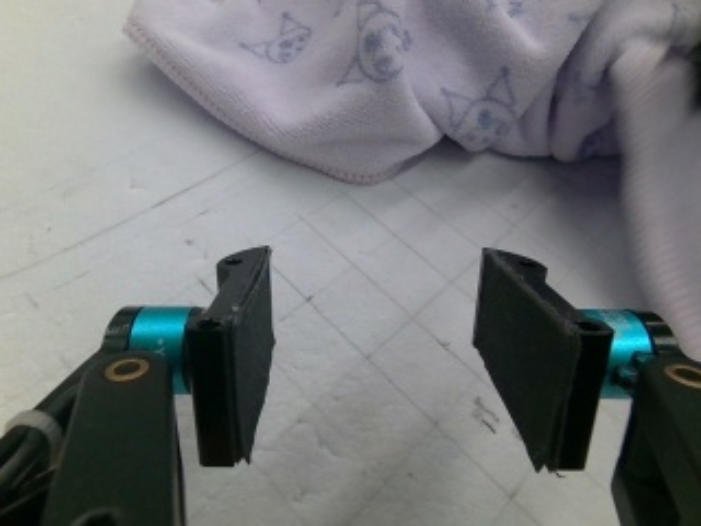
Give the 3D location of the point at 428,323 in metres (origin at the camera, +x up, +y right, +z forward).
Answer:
(-0.018, 0.023, 0.141)

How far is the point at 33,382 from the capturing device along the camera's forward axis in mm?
109

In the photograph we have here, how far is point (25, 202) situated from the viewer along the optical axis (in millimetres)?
139

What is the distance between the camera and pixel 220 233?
5.74 inches

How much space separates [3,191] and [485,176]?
165 millimetres

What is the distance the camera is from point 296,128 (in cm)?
16.2

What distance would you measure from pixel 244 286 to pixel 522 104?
0.439ft

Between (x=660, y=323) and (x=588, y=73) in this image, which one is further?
(x=588, y=73)

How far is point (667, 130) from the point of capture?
166 millimetres

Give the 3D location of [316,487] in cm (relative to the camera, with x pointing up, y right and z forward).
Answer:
(-5.1, -0.8, 10.8)

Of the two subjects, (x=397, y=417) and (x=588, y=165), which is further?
(x=588, y=165)

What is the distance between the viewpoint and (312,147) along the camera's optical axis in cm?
16.5

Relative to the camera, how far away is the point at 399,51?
14.8cm

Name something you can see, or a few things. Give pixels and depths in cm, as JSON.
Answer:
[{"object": "towel", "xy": [358, 75], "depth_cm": 15.3}]

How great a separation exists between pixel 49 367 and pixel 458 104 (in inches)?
5.78

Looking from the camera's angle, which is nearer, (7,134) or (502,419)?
(502,419)

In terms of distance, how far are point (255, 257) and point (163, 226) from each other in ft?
0.214

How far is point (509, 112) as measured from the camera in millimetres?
171
